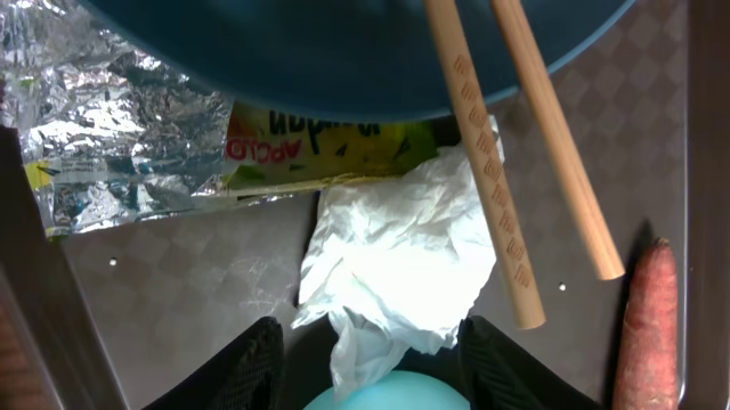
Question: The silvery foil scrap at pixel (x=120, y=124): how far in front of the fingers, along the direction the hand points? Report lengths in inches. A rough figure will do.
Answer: 2 inches

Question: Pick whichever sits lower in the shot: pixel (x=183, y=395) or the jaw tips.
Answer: Pixel (x=183, y=395)

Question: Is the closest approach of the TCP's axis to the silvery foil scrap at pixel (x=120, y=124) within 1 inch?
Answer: No

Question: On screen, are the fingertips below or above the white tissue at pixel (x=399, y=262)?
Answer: Below

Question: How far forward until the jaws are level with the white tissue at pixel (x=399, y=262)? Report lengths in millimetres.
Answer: 43 millimetres

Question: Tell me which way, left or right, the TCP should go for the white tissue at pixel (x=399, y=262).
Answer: Right

